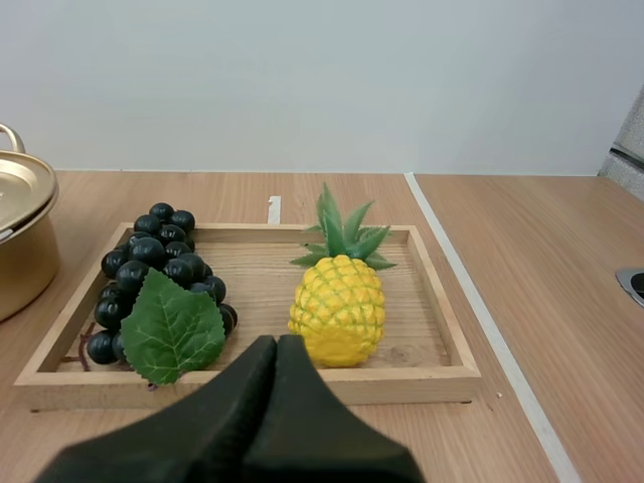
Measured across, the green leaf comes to 5.4 cm.
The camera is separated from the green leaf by 21.5 cm.
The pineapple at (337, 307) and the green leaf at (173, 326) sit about 9.1 cm from each other.
